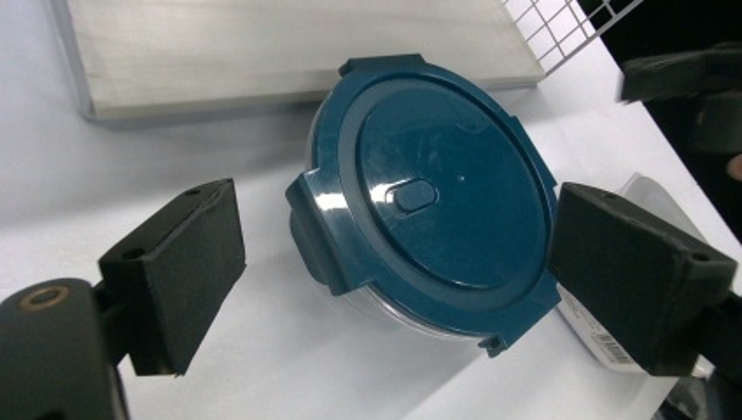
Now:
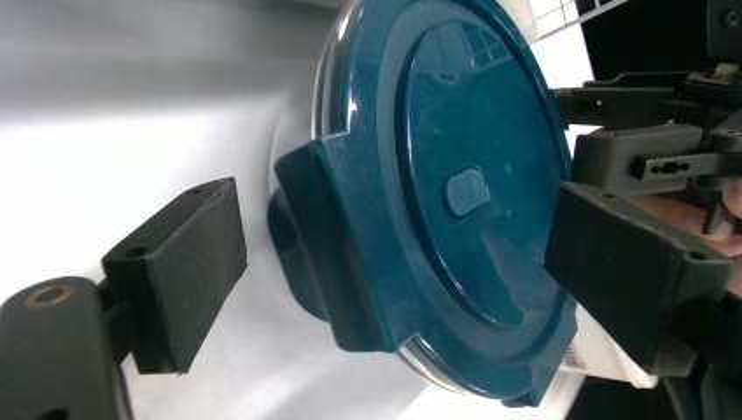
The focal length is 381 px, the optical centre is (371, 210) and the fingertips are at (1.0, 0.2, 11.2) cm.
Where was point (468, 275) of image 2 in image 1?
[420, 244]
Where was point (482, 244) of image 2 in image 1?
[432, 227]
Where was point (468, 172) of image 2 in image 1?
[416, 182]
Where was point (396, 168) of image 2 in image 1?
[356, 185]
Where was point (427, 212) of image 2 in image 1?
[381, 209]
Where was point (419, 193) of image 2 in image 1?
[373, 198]
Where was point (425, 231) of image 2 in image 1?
[381, 221]
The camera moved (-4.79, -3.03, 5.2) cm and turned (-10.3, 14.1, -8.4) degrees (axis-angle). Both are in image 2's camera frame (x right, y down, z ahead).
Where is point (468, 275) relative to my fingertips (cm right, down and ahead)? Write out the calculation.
In image 1: (420, 244)
Lens distortion: small
Without the rotation = (420, 244) rotated by (10.3, -14.1, 8.4) degrees = (325, 175)
Disparity in x = 325 - 468 = -143 px
Pixels from centre = 325 - 371 = -46 px
Depth = (focal length * move right - pixels from centre * move ahead) / disparity = (381 * (-4.79) - (-46) * 5.2) / (-143) = (-1824.99 - (-239.2)) / (-143) = -1585.79 / (-143) = 11.1 cm
Right of the camera = (x - centre x) * depth / focal length = (468 - 371) * 11.1 / 381 = 2.8 cm
Down from the camera = (y - centre y) * depth / focal length = (275 - 210) * 11.1 / 381 = 1.9 cm
Offset = (right, down, depth) - fingertips = (2.8, 1.9, 11.1) - (1.0, 0.2, 11.2) = (1.8, 1.7, -0.1) cm
Is that point where the fingertips would close? maybe
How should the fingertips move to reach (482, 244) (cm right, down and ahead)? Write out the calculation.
In image 1: (432, 227)
Lens distortion: small
Without the rotation = (432, 227) rotated by (10.3, -14.1, 8.4) degrees = (340, 160)
Disparity in x = 340 - 482 = -142 px
Pixels from centre = 340 - 371 = -31 px
Depth = (focal length * move right - pixels from centre * move ahead) / disparity = (381 * (-4.79) - (-31) * 5.2) / (-142) = (-1824.99 - (-161.2)) / (-142) = -1663.79 / (-142) = 11.7 cm
Right of the camera = (x - centre x) * depth / focal length = (482 - 371) * 11.7 / 381 = 3.4 cm
Down from the camera = (y - centre y) * depth / focal length = (244 - 210) * 11.7 / 381 = 1.0 cm
Offset = (right, down, depth) - fingertips = (3.4, 1.0, 11.7) - (1.0, 0.2, 11.2) = (2.4, 0.8, 0.5) cm
Is that point where the fingertips would close? maybe
